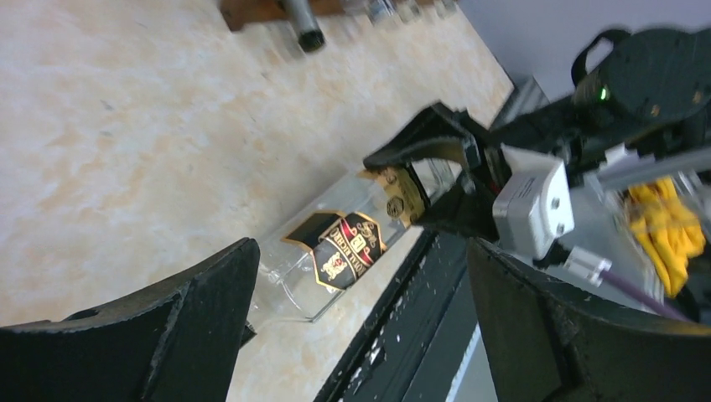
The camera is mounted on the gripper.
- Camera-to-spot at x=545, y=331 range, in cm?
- 8 cm
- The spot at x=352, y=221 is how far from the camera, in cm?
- 29 cm
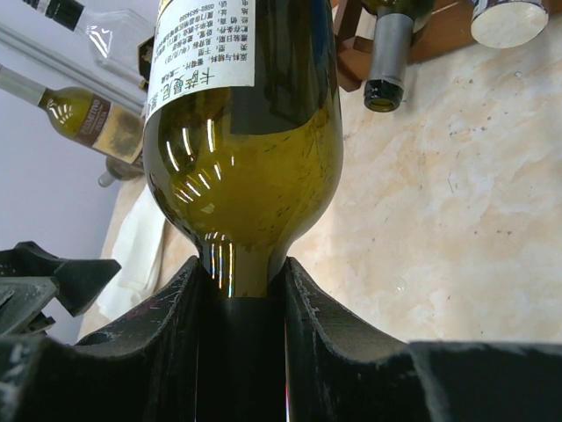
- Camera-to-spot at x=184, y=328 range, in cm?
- 10 cm
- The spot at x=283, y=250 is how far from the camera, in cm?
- 13 cm
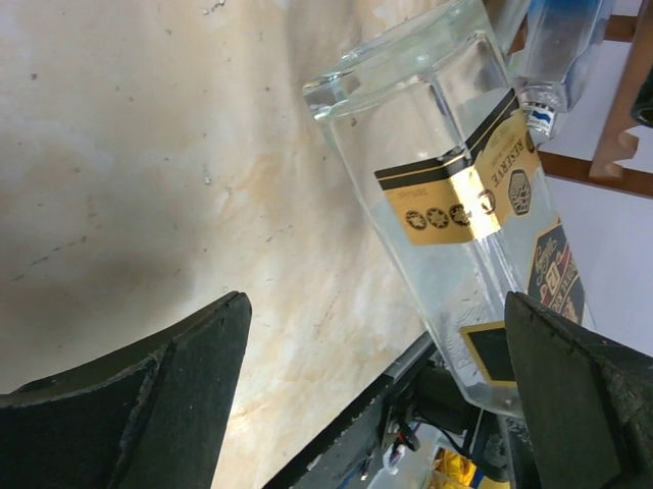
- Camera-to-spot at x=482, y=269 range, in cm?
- 16 cm
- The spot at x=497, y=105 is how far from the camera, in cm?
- 16 cm
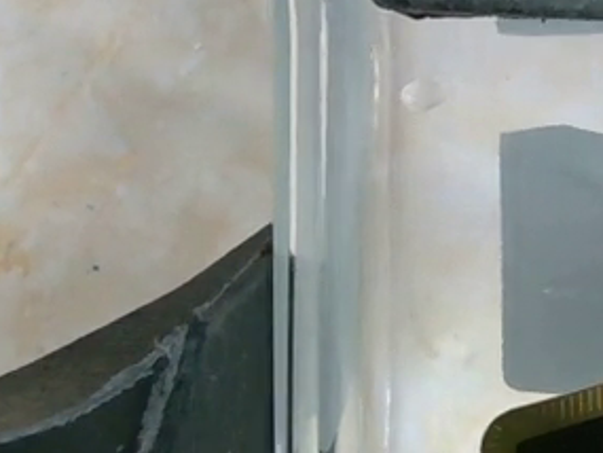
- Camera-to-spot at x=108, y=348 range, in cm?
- 10 cm
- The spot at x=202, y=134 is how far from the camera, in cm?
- 28 cm
